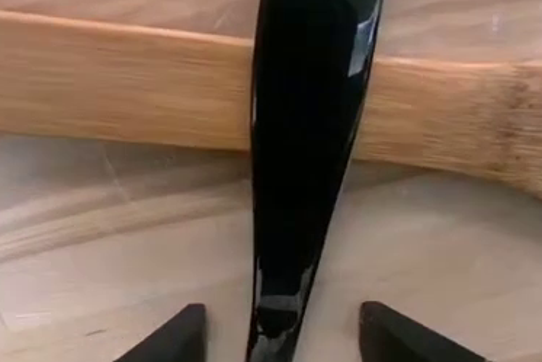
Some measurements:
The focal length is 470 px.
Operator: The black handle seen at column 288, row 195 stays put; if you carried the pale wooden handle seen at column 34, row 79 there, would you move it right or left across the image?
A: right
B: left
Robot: A
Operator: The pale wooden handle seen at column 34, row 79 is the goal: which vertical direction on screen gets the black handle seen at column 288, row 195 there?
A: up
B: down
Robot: A
